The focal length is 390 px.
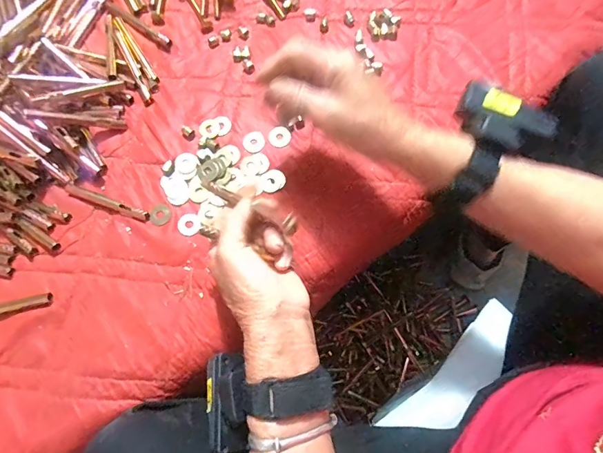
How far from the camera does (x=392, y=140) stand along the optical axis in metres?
0.291

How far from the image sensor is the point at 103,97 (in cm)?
40.8

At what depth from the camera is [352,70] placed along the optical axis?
0.287 metres

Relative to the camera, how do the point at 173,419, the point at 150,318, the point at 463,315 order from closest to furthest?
the point at 173,419, the point at 150,318, the point at 463,315

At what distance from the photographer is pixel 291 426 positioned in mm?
263

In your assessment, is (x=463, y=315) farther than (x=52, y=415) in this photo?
Yes

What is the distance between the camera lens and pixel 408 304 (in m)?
0.734

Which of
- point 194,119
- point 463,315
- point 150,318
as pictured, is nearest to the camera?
point 150,318

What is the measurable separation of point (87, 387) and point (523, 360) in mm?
462

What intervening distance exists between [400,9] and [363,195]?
9.08 inches

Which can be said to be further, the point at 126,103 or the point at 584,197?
the point at 126,103

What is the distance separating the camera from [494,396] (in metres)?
0.354

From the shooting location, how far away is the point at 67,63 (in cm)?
40.6

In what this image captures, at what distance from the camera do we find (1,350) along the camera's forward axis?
1.157 ft

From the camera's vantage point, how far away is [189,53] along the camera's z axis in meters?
0.437

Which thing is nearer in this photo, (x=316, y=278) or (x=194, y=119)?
(x=316, y=278)

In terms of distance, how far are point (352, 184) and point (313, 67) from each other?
13.5 cm

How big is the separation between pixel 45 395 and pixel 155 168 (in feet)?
0.753

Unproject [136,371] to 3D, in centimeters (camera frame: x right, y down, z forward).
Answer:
(-14.7, 12.9, 34.4)

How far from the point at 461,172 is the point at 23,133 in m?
0.403

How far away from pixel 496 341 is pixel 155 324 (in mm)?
394

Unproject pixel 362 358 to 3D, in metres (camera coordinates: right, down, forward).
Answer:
(0.109, 0.235, 0.687)

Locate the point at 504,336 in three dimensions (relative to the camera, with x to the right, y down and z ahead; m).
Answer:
(0.248, 0.134, 0.471)
